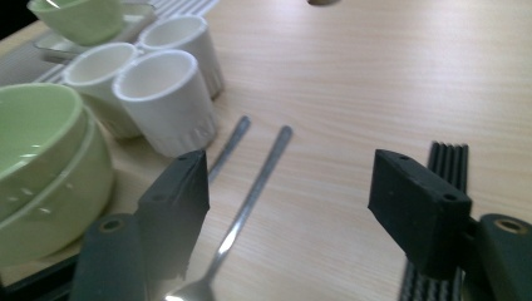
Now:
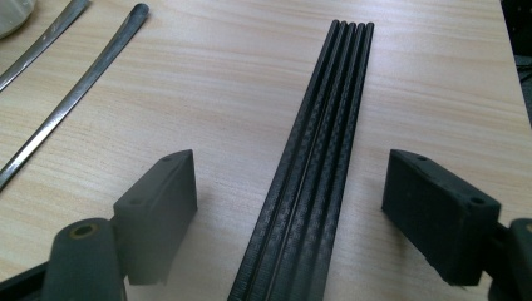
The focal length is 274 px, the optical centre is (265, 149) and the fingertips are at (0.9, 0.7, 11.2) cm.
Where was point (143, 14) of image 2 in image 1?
[288, 133]
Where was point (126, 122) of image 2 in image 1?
[290, 217]
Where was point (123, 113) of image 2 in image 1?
[287, 210]
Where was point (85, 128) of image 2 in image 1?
[265, 220]
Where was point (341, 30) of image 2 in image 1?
[441, 150]
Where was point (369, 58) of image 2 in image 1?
[467, 174]
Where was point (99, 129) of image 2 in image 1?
[274, 222]
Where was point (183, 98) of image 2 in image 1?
[327, 201]
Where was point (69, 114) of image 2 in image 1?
[253, 210]
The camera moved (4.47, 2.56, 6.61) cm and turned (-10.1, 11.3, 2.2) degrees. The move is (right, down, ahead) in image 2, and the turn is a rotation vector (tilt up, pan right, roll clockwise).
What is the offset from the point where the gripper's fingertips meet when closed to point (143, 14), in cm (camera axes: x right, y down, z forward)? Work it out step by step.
In image 1: (288, 133)
Lens distortion: small
Corrected for the turn = (288, 133) rotated by (10.1, -11.3, -2.2) degrees = (232, 83)
Shift in x = 232 - 143 = 89 px
Pixels from centre = 232 - 265 = -33 px
Depth = (focal length * move right - pixels from centre * move ahead) / shift = (274 * 4.47 - (-33) * 6.61) / 89 = (1224.78 - (-218.13)) / 89 = 1442.91 / 89 = 16.2 cm
Right of the camera = (x - centre x) * depth / focal length = (143 - 265) * 16.2 / 274 = -7.2 cm
Down from the camera = (y - centre y) * depth / focal length = (14 - 149) * 16.2 / 274 = -8.0 cm
Offset = (right, down, depth) - fingertips = (-7.2, -8.0, 16.2) - (0.9, 0.7, 11.2) = (-8.1, -8.7, 5.0) cm
Between the fingers? no
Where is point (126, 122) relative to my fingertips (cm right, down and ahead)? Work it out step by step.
In image 1: (290, 217)
Lens distortion: small
Corrected for the turn = (290, 217) rotated by (10.1, -11.3, -2.2) degrees = (237, 167)
Shift in x = 237 - 126 = 111 px
Pixels from centre = 237 - 265 = -28 px
Depth = (focal length * move right - pixels from centre * move ahead) / shift = (274 * 4.47 - (-28) * 6.61) / 111 = (1224.78 - (-185.08)) / 111 = 1409.86 / 111 = 12.7 cm
Right of the camera = (x - centre x) * depth / focal length = (126 - 265) * 12.7 / 274 = -6.4 cm
Down from the camera = (y - centre y) * depth / focal length = (122 - 149) * 12.7 / 274 = -1.3 cm
Offset = (right, down, depth) - fingertips = (-6.4, -1.3, 12.7) - (0.9, 0.7, 11.2) = (-7.3, -2.0, 1.5) cm
Between the fingers? no
